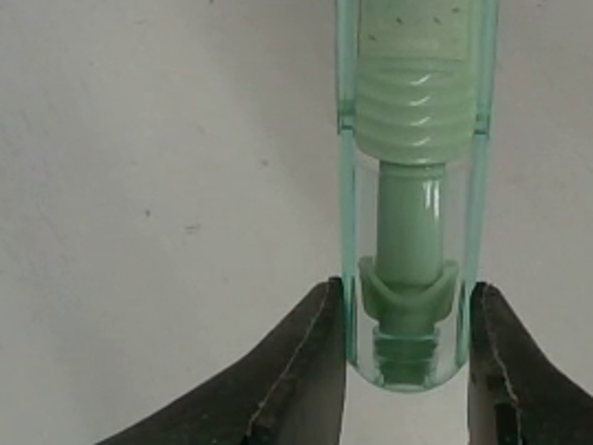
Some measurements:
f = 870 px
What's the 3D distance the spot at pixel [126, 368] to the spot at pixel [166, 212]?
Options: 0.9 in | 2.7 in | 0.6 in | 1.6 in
2.7 in
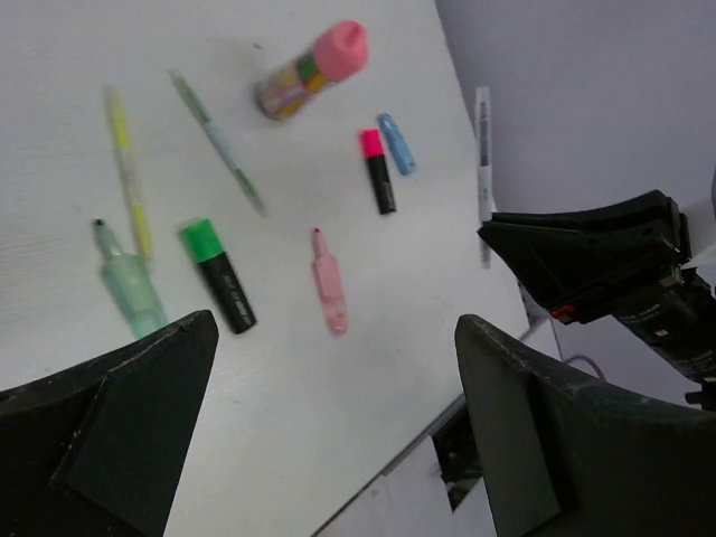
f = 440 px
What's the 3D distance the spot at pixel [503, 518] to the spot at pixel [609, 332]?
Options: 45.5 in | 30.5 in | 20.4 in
30.5 in
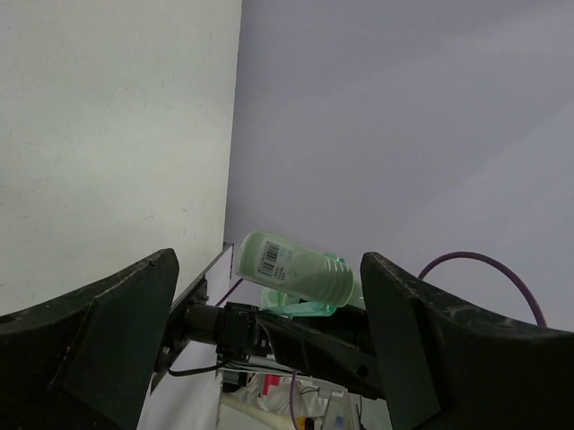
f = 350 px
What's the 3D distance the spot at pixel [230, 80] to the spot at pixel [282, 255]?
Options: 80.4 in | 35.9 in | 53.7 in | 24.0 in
24.0 in
